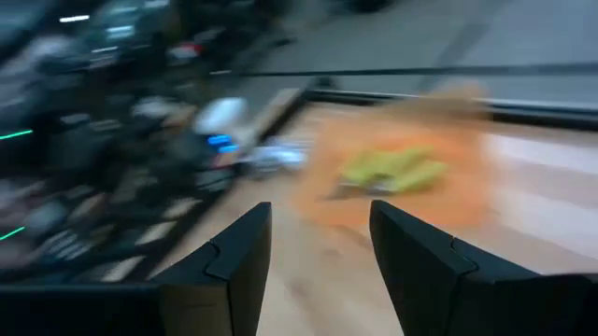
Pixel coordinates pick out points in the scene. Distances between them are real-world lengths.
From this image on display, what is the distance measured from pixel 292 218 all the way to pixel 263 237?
0.436 metres

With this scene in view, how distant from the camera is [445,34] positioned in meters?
2.173

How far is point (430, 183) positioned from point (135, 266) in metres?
0.654

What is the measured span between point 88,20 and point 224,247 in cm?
414.7

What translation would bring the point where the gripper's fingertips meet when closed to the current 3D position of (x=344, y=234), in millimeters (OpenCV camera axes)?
(56, 81, 323)

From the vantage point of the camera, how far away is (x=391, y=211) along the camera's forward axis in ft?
0.321

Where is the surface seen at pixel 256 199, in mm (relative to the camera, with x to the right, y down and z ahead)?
(-83, 71, 624)

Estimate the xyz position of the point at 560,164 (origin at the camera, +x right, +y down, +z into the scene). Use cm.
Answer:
(28.1, 0.1, 32.2)

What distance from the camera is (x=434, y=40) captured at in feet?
7.206

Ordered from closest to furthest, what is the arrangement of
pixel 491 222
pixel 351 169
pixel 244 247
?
pixel 244 247 → pixel 491 222 → pixel 351 169

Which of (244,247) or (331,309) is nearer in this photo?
(244,247)

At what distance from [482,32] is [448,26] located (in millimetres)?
327

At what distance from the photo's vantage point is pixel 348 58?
9.242ft

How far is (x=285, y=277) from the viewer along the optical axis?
1.450 feet

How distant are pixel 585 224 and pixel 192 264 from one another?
357 mm

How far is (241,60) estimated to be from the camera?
4462mm

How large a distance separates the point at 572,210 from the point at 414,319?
311mm

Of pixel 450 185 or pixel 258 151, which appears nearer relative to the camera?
pixel 450 185

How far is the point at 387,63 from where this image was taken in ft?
7.677

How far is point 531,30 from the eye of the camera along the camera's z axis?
169.9 cm

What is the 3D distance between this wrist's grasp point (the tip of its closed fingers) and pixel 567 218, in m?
0.305

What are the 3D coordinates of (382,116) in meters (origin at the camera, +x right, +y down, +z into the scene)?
(0.138, -0.078, 0.491)

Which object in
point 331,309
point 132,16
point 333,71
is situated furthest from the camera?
point 132,16

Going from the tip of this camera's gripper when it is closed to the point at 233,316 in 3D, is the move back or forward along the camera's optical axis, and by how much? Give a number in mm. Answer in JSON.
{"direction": "back", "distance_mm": 46}

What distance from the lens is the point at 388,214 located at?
97mm

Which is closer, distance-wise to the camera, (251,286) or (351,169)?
(251,286)

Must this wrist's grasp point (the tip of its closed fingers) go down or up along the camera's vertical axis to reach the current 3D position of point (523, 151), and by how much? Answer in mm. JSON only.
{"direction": "up", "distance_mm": 33}
